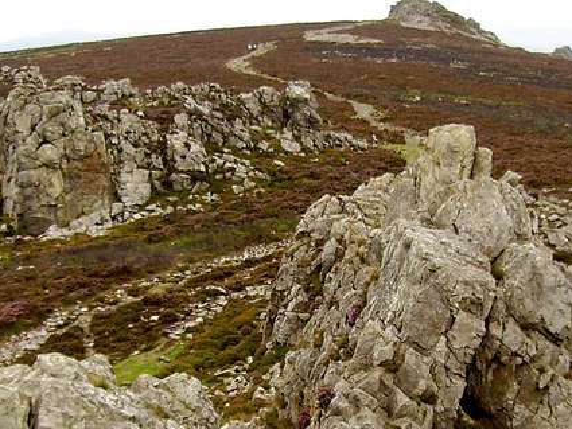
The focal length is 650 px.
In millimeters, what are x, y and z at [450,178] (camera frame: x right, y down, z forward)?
(6773, -1394, 26769)

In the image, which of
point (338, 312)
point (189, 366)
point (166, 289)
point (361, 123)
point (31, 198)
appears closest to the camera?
point (338, 312)

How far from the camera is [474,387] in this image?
17089 mm

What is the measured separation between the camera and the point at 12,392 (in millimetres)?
9343

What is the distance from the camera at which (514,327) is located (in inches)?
680

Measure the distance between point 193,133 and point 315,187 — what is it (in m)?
13.6

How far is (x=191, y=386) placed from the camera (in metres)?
14.9

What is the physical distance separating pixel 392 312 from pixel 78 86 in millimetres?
62672

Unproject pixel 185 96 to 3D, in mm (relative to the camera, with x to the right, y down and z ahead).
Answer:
(-9816, -11368, 69526)

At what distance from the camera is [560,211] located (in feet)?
153

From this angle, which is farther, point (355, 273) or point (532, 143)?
point (532, 143)

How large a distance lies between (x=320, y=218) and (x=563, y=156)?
44395mm

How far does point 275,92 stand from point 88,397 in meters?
67.9

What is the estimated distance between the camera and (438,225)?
22.5 meters

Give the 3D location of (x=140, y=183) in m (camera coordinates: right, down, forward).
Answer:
(-11.74, -2.19, 56.09)

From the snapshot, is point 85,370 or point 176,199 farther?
point 176,199

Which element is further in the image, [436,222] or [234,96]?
[234,96]

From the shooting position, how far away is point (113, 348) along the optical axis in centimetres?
3109

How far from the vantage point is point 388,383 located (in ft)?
51.5

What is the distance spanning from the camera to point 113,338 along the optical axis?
3230cm

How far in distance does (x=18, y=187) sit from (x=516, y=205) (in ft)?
129

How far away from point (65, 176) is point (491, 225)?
39.7 metres

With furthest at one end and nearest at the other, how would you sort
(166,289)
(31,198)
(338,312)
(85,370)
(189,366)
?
(31,198) > (166,289) > (189,366) > (338,312) > (85,370)
